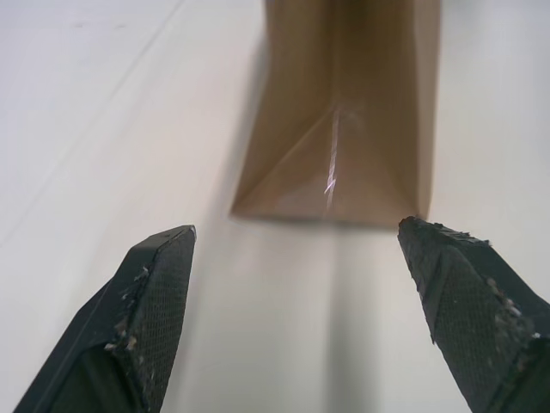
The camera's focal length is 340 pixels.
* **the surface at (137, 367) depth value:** 6 centimetres.
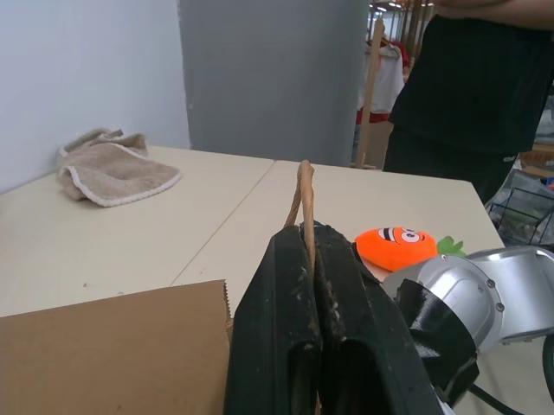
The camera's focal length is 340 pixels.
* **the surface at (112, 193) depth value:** 54 centimetres.
